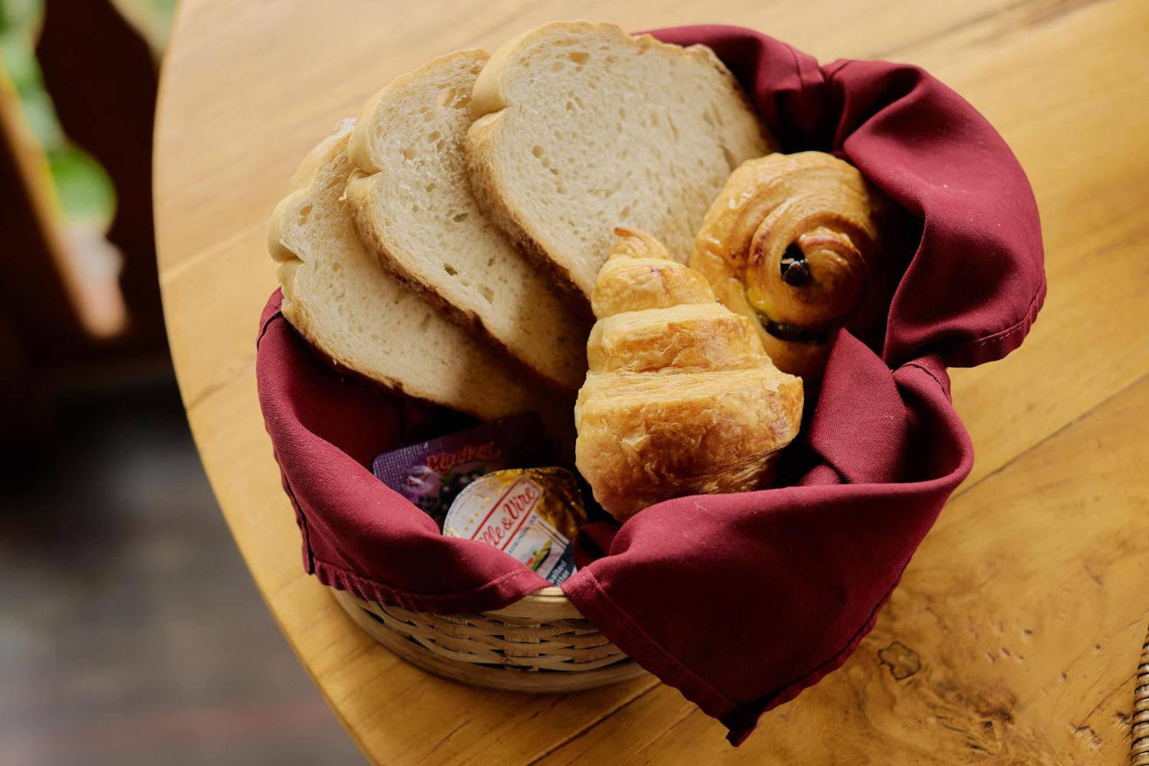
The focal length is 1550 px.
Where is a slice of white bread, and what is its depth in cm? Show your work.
Pixel: (450, 221)
Opposite edges: (379, 92), (558, 387)
Span in the image = √((558 − 379)² + (387 − 92)²) = 345 px
Real span ≈ 12.4 cm
Depth = focal length × real span / span in the image = 1550 × 12.4 / 345 = 55.7 cm
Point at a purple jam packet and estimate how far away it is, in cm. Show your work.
Pixel: (463, 460)
Opposite edges: (385, 483), (546, 435)
Span in the image = √((546 − 385)² + (483 − 435)²) = 168 px
Real span ≈ 5.8 cm
Depth = focal length × real span / span in the image = 1550 × 5.8 / 168 = 53.5 cm
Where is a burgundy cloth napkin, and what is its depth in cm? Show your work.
Pixel: (842, 469)
Opposite edges: (405, 607), (1037, 234)
Span in the image = √((1037 − 405)² + (607 − 234)²) = 734 px
Real span ≈ 22.3 cm
Depth = focal length × real span / span in the image = 1550 × 22.3 / 734 = 47.1 cm
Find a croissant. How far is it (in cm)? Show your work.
Pixel: (673, 388)
Opposite edges: (627, 229), (703, 491)
Span in the image = √((703 − 627)² + (491 − 229)²) = 273 px
Real span ≈ 8.6 cm
Depth = focal length × real span / span in the image = 1550 × 8.6 / 273 = 48.8 cm
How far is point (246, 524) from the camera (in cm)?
53.4
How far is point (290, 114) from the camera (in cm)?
64.7
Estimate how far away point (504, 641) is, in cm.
45.8
